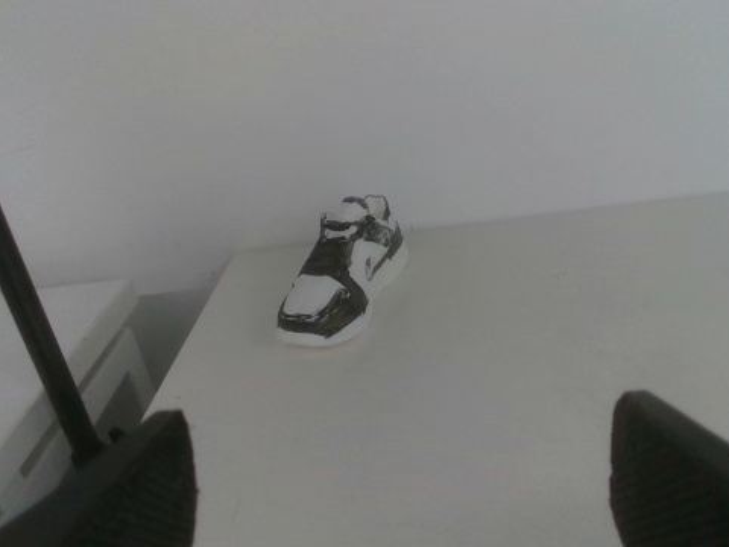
Prompt: If I'm looking through this camera, how far away is the spot at [662, 511], in millimetres?
Response: 100

Prompt: 250 millimetres — is the spot at [37, 85] closer than that to the camera?
Response: no

Prompt: Compute the depth of the spot at [644, 58] in camera coordinates. Answer in millimetres.
Response: 576

Prompt: What distance separates the spot at [3, 248] from the camera, in millimetres?
Response: 437

Prompt: Find the distance between the spot at [275, 225] and the camera. Answer in millimetres.
Response: 672

